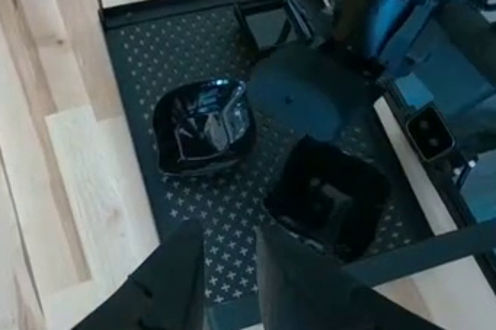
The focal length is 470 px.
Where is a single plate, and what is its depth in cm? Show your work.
Location: (323, 198)
Edge pixels: (281, 171), (377, 225)
Apparent span = sqrt((377 - 281)^2 + (225 - 171)^2) = 110 px
Real span ≈ 9.2 cm
Depth = focal length * real span / apparent span = 470 * 9.2 / 110 = 39.3 cm
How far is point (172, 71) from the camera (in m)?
0.458
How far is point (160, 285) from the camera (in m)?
0.074
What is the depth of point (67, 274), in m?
0.382
